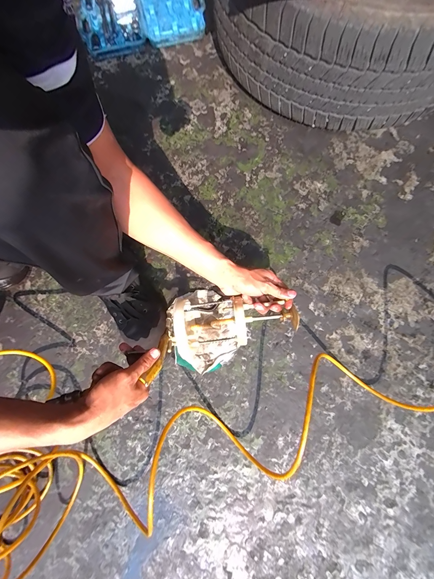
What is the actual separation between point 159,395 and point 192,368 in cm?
9.6

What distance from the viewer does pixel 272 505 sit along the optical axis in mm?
506

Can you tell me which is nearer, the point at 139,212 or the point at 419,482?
the point at 139,212

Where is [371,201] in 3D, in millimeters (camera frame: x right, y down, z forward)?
(415, -238, 657)

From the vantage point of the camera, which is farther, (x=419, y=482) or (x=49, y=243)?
(x=419, y=482)

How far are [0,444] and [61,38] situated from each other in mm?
400

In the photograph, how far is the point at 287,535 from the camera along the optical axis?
0.495m

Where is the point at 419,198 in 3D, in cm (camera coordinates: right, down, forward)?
(54.1, -24.4, 65.8)

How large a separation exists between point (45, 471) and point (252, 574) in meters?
0.482

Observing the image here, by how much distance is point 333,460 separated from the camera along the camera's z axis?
52.6 cm

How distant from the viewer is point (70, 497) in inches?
19.91

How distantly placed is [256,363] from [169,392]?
21.2 cm

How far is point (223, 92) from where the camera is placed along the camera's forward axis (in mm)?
707

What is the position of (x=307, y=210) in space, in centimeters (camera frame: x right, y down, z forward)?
(24.1, -21.1, 64.4)

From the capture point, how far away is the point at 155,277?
23.66 inches

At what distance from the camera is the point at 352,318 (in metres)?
0.593

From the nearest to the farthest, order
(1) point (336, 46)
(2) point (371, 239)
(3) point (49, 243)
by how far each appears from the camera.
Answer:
1. (3) point (49, 243)
2. (1) point (336, 46)
3. (2) point (371, 239)

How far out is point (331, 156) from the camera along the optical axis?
68.0 centimetres

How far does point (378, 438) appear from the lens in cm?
53.8

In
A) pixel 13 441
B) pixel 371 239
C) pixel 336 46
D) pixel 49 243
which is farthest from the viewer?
pixel 371 239

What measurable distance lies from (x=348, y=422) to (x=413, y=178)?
0.657 metres

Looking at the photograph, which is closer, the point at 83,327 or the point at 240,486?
the point at 240,486

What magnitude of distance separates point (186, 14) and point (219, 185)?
0.578 m
